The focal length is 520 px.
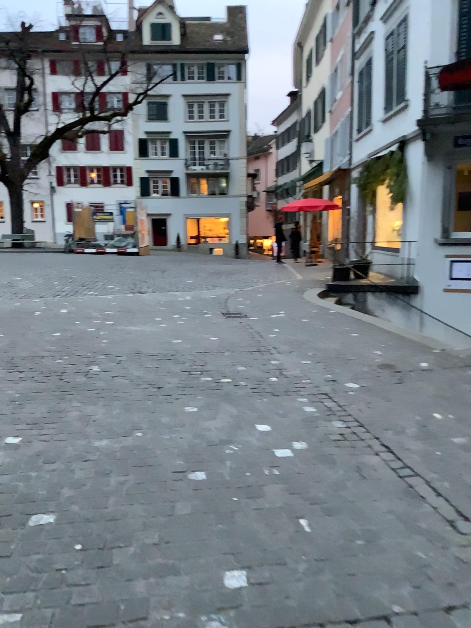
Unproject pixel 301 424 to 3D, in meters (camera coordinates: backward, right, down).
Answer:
(-3.49, 0.45, 0.79)

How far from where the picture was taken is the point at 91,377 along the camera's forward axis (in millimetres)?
4449

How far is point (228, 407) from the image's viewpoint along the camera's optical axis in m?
3.82

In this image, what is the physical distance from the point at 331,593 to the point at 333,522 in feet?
1.54

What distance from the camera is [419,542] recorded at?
217 cm

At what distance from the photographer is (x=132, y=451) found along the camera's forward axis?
118 inches

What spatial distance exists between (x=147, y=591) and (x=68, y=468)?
110cm

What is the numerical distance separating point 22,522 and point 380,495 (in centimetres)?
167

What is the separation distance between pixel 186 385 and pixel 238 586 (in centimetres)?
252

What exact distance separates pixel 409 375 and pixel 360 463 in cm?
192

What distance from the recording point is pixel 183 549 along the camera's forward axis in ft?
6.82

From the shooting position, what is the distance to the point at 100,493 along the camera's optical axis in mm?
2510

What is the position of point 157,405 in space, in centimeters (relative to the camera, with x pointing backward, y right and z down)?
(-384, -57, 72)

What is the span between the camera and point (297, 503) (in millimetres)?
2469

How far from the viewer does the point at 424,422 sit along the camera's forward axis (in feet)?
11.5

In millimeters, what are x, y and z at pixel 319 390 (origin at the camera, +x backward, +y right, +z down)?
(-4227, 686, 674)

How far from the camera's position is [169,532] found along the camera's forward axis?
7.20 ft
